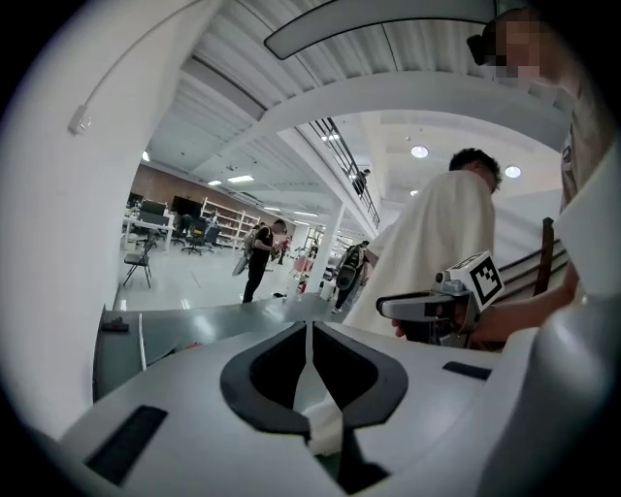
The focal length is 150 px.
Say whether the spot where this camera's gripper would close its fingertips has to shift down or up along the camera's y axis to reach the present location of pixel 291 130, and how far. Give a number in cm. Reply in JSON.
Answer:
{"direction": "up", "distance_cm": 175.1}

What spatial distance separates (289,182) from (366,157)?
3.278 m

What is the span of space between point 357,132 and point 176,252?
22.013 ft

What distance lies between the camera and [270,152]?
8.359 ft

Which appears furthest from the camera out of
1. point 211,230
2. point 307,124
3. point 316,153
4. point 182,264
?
point 211,230

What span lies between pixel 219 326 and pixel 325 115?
2.430 m

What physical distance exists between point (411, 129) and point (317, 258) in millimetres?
5198

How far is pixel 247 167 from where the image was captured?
11.109 feet

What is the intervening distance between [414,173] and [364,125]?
3437 millimetres

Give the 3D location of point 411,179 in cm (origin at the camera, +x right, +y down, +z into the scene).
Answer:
(471.3, -334.8, 570.6)

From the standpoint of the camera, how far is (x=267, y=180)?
399.0 cm

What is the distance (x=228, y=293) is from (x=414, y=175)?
318.56 inches

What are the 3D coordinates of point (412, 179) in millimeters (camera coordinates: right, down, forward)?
(4734, -3331, 5661)

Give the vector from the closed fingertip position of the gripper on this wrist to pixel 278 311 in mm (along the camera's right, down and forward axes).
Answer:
(-521, 914, 2101)

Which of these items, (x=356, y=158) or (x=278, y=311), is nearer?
(x=278, y=311)

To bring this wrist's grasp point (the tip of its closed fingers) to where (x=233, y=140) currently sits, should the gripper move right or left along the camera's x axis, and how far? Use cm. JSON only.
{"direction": "left", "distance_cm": 144.0}

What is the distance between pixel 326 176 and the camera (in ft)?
8.788

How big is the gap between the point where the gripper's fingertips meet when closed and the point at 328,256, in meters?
3.612

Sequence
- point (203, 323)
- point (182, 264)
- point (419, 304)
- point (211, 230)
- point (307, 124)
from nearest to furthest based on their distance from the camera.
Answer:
point (419, 304) < point (203, 323) < point (307, 124) < point (182, 264) < point (211, 230)

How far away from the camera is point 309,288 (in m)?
3.710

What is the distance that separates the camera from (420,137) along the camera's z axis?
3512mm

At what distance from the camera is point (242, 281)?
11.830ft

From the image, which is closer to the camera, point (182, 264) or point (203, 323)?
point (203, 323)

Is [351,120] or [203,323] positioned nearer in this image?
[203,323]

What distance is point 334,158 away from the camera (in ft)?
8.238

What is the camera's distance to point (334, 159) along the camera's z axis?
8.274 ft

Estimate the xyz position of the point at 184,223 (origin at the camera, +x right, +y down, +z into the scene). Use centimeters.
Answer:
(-445.2, -94.1, 420.2)
